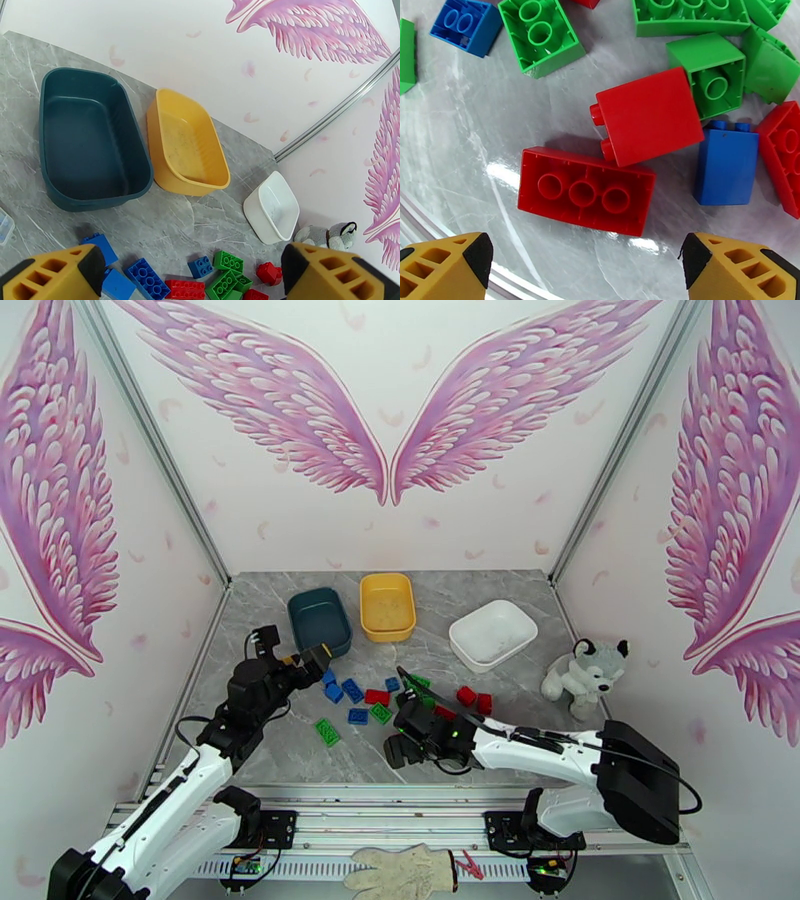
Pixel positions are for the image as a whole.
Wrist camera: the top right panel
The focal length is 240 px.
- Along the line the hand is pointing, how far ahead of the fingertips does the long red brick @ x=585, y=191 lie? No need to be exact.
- Roughly 1 inch.
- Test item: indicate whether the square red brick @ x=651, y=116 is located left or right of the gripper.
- I'd say right.
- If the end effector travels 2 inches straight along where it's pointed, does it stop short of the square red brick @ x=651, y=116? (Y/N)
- N.
